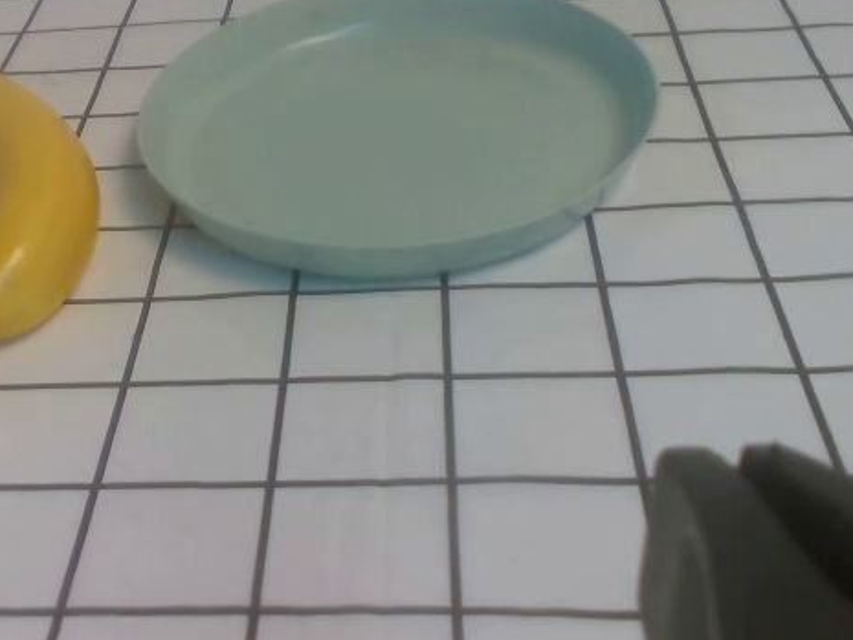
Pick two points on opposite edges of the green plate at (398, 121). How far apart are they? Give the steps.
Real span ≈ 20.0 cm
Edges: (136, 130), (650, 130)
Span in the image = 650 - 136 = 514 px
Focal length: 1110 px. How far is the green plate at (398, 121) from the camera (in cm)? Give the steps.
Distance from the camera = focal length · real span / span in the image = 1110 · 20.0 / 514 = 43.2 cm
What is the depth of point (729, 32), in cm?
50.9
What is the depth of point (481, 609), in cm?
28.1
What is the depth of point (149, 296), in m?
0.40
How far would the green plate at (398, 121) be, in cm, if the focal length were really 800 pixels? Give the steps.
Distance from the camera = focal length · real span / span in the image = 800 · 20.0 / 514 = 31.1 cm
